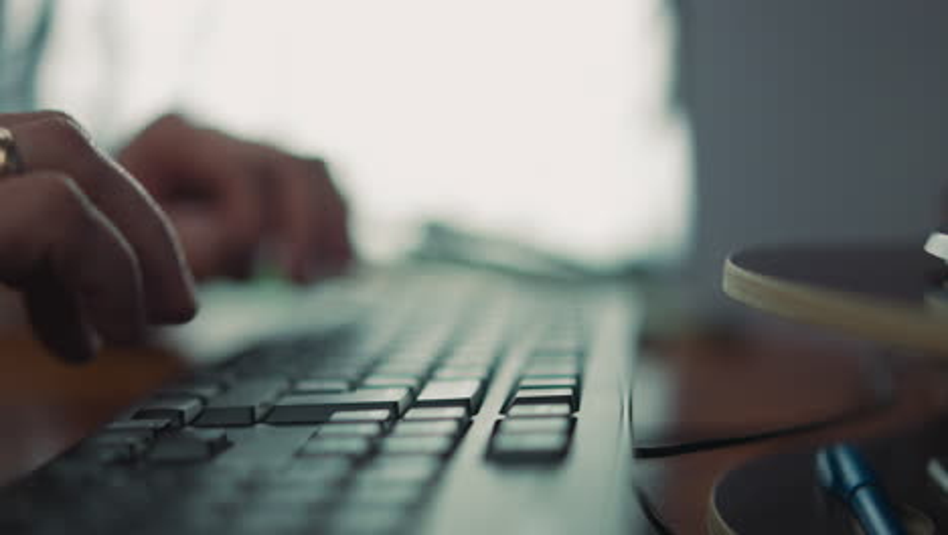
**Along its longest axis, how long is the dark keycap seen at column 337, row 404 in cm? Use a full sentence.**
The span of the dark keycap seen at column 337, row 404 along its longest direction is 3.5 cm.

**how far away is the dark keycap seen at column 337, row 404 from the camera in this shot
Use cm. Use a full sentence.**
The dark keycap seen at column 337, row 404 appears at a camera distance of 38.4 cm.

